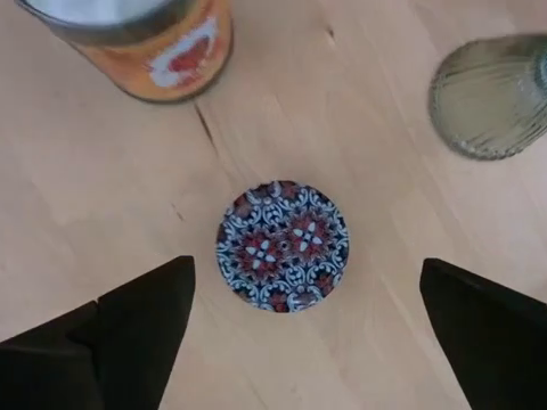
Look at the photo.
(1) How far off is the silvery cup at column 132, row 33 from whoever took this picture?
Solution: The camera is 4.9 inches from the silvery cup at column 132, row 33.
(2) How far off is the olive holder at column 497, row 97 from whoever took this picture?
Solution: The camera is 7.3 inches from the olive holder at column 497, row 97.
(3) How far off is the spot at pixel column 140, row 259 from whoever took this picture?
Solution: The camera is 8.2 inches from the spot at pixel column 140, row 259.
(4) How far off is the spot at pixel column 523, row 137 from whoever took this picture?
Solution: The camera is 7.6 inches from the spot at pixel column 523, row 137.
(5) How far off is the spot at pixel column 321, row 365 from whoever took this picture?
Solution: The camera is 8.4 inches from the spot at pixel column 321, row 365.
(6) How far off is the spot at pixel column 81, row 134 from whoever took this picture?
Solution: The camera is 8.1 inches from the spot at pixel column 81, row 134.
